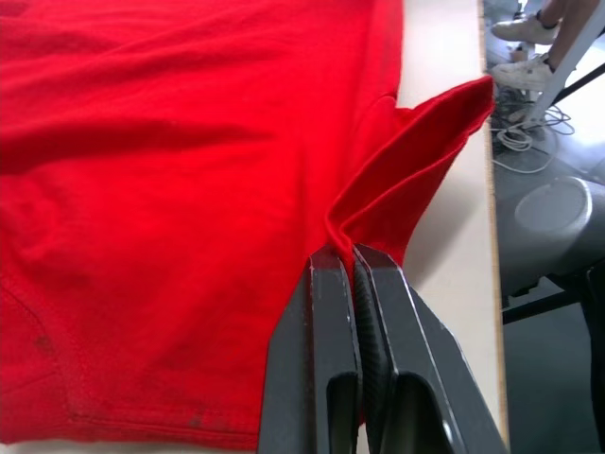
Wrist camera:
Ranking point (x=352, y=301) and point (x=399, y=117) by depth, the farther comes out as point (x=399, y=117).
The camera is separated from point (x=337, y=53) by 22.9cm.
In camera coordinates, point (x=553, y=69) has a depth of 105.4cm.
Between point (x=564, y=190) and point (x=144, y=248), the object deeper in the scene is point (x=564, y=190).
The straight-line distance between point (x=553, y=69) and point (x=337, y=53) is 113.4cm.
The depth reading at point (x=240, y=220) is 16.1cm.
